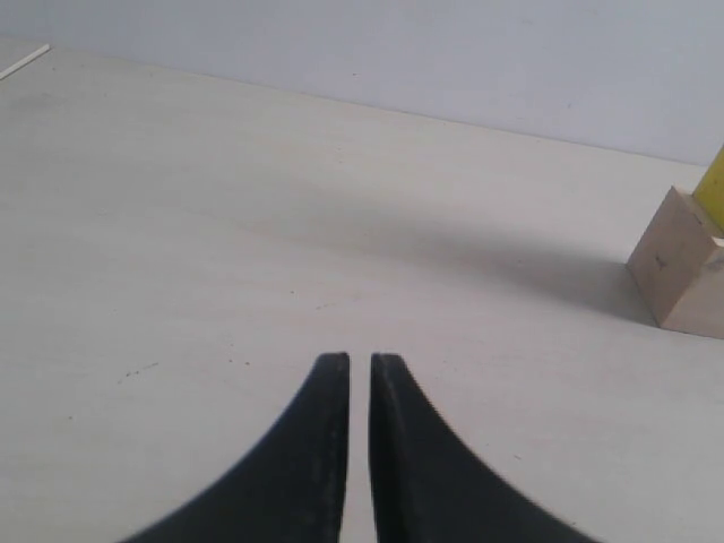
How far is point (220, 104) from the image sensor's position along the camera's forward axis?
1.952ft

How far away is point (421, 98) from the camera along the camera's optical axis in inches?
25.66

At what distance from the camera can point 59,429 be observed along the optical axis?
0.911 ft

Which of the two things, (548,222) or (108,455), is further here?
(548,222)

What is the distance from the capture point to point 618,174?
2.035 feet

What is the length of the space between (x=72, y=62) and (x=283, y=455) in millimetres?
662

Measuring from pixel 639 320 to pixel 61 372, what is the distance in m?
0.389

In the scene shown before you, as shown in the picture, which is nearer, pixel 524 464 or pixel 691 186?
pixel 524 464

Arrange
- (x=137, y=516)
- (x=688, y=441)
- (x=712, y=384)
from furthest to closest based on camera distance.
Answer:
(x=712, y=384) > (x=688, y=441) > (x=137, y=516)

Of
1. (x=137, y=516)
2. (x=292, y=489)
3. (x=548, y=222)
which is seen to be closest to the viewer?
(x=292, y=489)

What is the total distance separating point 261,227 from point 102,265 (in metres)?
0.116

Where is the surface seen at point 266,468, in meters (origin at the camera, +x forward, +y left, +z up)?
(0.073, 0.012, -0.029)

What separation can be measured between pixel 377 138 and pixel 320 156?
0.274 ft

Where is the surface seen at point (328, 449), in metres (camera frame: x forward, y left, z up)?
(0.079, 0.004, -0.029)

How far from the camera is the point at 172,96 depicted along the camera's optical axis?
0.591 metres

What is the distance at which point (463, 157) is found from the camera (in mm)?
591

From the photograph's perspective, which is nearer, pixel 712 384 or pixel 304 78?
pixel 712 384

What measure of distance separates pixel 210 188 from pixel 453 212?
0.212m

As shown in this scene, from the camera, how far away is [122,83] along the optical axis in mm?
599

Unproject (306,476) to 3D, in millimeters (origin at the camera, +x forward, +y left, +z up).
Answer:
(72, 7, -29)

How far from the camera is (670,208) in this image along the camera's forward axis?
42.7 cm

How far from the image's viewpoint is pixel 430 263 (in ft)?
1.428

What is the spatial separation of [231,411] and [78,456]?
74mm
